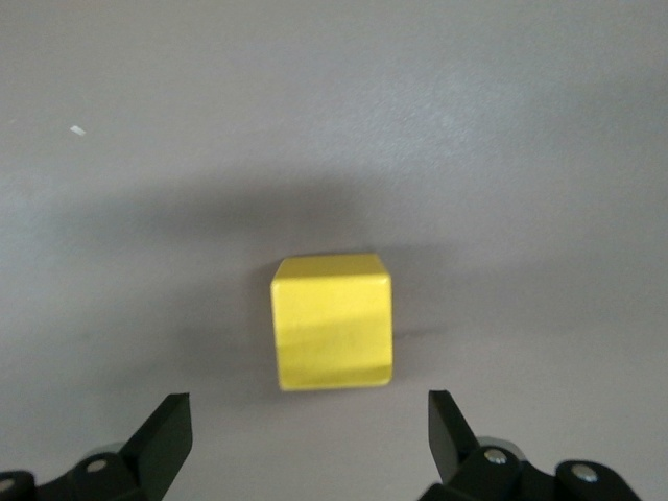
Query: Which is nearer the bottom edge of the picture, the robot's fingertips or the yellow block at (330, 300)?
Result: the robot's fingertips
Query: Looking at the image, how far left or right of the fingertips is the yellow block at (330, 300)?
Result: 0.3 inches to the right
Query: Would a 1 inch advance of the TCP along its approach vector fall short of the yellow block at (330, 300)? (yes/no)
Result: no
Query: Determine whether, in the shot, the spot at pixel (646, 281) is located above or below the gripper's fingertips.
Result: above
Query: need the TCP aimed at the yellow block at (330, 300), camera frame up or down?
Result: up
